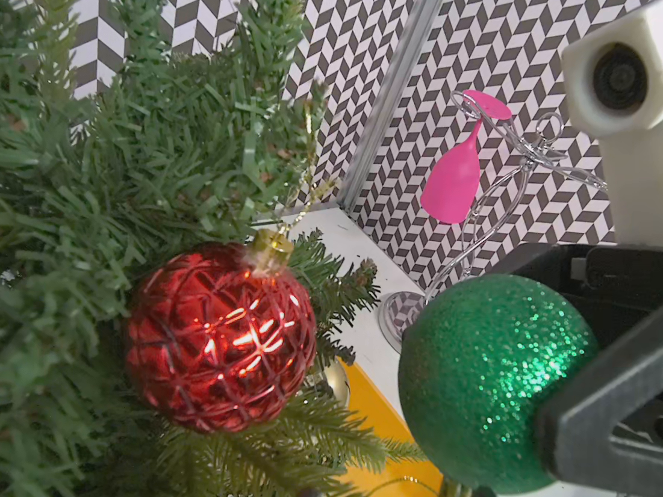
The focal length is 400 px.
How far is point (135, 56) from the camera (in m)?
0.13
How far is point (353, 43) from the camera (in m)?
0.67
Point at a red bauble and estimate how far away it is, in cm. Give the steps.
Pixel: (220, 329)
Edges: (127, 336), (315, 340)
Span in the image = sqrt((315 - 127)^2 + (340 - 336)^2) = 188 px
Physical span ≈ 5.0 cm
Distance = focal length * physical span / span in the image = 400 * 5.0 / 188 = 10.6 cm
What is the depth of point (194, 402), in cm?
10.6
